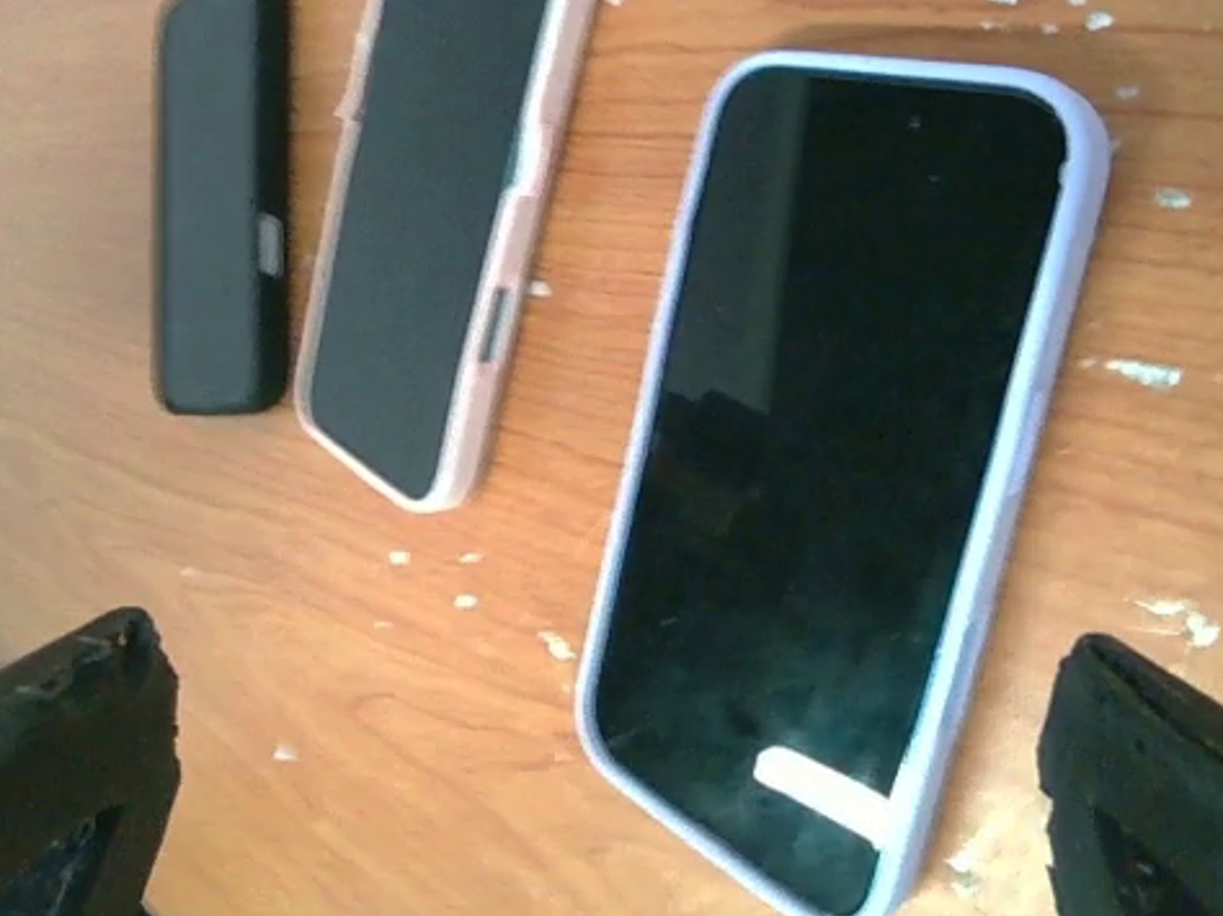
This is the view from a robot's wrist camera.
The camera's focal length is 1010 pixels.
> What is the true length of the phone case seen at (901, 819), not its size in pixels?
[A] 151 mm
[B] 257 mm
A
